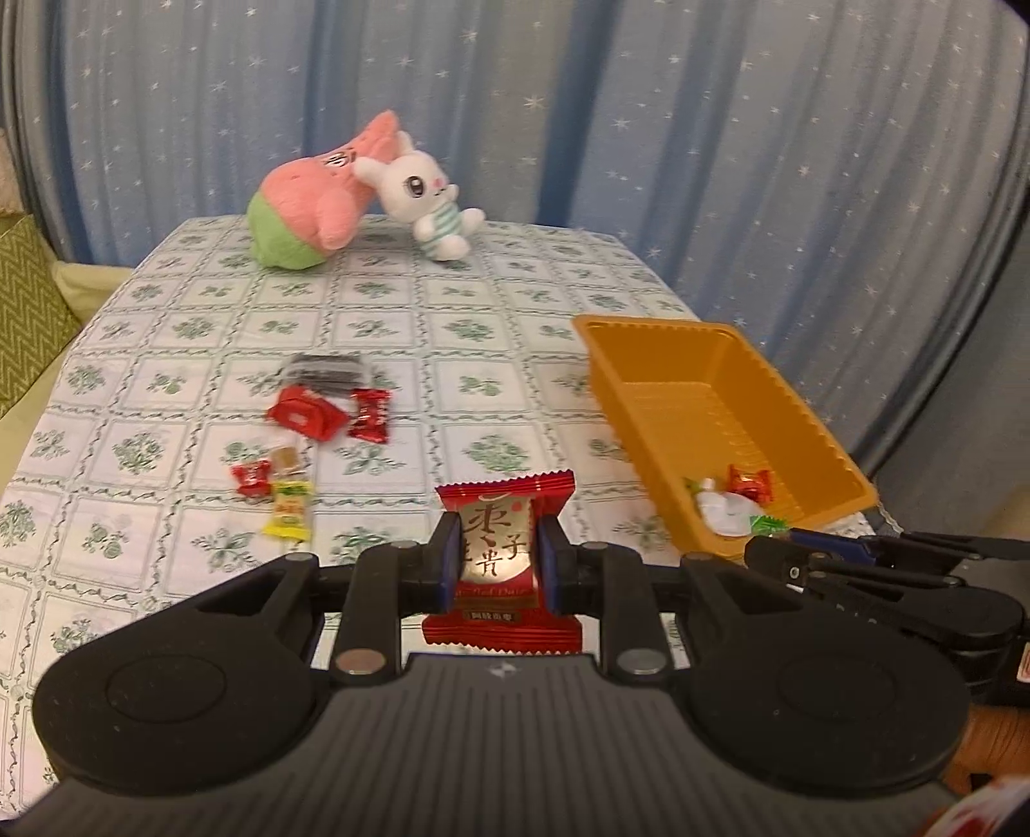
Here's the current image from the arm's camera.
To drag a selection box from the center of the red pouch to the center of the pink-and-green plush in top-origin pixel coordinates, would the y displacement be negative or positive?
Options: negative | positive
negative

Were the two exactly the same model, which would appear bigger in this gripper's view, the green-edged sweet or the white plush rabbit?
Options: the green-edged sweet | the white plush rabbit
the green-edged sweet

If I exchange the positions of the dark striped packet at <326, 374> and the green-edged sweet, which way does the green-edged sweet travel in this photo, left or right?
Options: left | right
left

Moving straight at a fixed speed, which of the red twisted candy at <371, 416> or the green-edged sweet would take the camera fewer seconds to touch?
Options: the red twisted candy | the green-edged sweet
the green-edged sweet

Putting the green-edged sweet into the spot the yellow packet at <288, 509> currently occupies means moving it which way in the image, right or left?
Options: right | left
left

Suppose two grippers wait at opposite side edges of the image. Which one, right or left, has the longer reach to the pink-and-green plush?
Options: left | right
right

